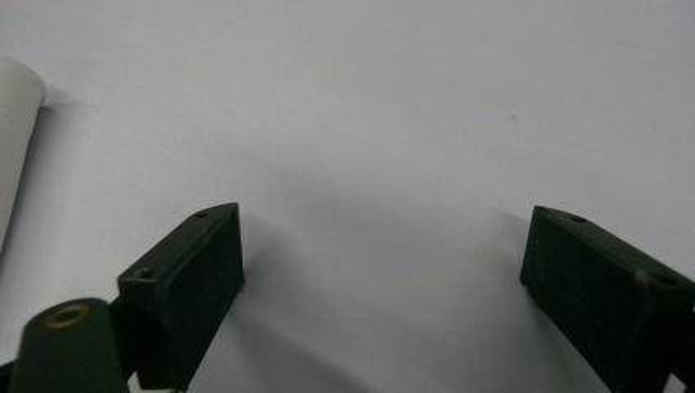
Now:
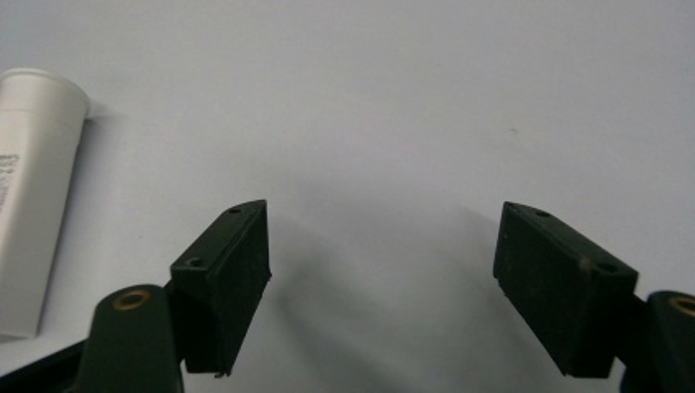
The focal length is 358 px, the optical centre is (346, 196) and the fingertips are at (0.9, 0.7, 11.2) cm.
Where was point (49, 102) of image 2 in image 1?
out of view
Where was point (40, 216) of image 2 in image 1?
out of view
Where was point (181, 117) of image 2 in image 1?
[151, 106]
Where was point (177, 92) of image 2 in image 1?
[149, 79]
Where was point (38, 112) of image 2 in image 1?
out of view
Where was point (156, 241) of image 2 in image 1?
[120, 241]
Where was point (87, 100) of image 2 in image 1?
[43, 86]
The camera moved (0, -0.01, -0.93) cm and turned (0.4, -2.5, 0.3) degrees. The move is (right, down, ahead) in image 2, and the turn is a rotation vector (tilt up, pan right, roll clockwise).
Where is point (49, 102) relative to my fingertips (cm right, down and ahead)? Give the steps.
Match in image 1: out of view, so can't triangulate
Depth by eye ≈ 12.3 cm
Right of the camera = (x - centre x) × depth / focal length = (49 - 346) × 12.3 / 358 = -10.2 cm
Down from the camera = (y - centre y) × depth / focal length = (102 - 196) × 12.3 / 358 = -3.2 cm
From the fingertips = (right, down, depth) - fingertips = (-10.2, -3.2, 12.3) - (0.9, 0.7, 11.2) = (-11.1, -3.9, 1.1) cm
Between the fingers? no
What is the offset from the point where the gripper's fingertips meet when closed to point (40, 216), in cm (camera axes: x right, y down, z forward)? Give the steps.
Match in image 1: out of view, so can't triangulate
Depth by eye ≈ 11.1 cm
Right of the camera = (x - centre x) × depth / focal length = (40 - 346) × 11.1 / 358 = -9.5 cm
Down from the camera = (y - centre y) × depth / focal length = (216 - 196) × 11.1 / 358 = 0.6 cm
From the fingertips = (right, down, depth) - fingertips = (-9.5, 0.6, 11.1) - (0.9, 0.7, 11.2) = (-10.4, -0.1, -0.1) cm
Between the fingers? no
